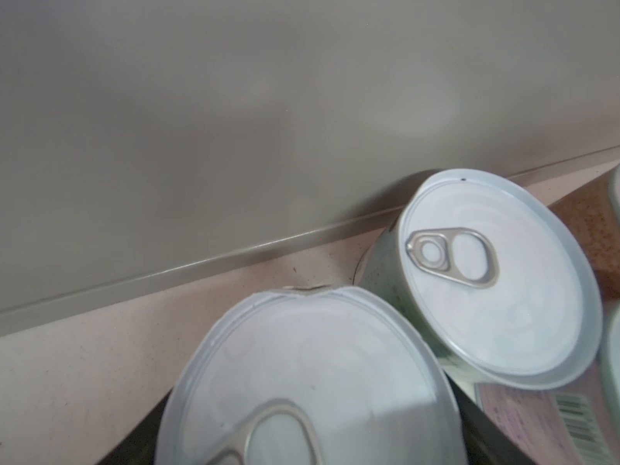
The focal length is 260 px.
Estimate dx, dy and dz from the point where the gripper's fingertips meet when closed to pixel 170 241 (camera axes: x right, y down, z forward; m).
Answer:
(-0.055, -0.046, 0.007)

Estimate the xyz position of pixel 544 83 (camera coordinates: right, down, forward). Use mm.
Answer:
(87, -52, 95)

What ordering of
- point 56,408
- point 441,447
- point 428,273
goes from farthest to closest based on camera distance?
point 56,408 → point 428,273 → point 441,447

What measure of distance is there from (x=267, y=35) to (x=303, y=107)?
0.79 inches

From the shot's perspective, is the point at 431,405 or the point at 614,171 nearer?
the point at 431,405

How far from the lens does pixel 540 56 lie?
0.266 feet

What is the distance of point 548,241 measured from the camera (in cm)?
10.2

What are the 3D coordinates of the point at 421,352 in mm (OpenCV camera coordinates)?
(33, 33, 77)

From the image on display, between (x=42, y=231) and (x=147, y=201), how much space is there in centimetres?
2.9

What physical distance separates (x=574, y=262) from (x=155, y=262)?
6.65 inches

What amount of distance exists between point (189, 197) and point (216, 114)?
0.031 meters

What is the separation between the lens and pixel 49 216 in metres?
0.071

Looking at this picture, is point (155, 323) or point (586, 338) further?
point (155, 323)

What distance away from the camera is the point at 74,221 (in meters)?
0.075

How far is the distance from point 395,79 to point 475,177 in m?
0.063

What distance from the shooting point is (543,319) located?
90 millimetres

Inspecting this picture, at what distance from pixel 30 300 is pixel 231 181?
0.098m

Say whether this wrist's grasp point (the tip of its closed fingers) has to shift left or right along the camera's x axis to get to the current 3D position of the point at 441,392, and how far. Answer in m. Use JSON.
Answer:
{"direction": "right", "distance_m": 0.038}

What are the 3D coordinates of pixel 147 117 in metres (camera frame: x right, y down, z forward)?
(-0.035, -0.023, 0.056)

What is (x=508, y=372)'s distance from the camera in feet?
0.269

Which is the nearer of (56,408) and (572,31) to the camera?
(572,31)

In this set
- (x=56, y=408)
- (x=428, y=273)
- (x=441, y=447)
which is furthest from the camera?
(x=56, y=408)

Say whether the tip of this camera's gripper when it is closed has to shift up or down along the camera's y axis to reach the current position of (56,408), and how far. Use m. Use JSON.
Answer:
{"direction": "down", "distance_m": 0.020}

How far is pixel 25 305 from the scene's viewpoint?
0.106 m

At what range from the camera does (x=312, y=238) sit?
5.71 inches

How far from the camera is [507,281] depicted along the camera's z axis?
9.4 centimetres

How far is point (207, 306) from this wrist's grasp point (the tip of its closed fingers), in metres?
0.067
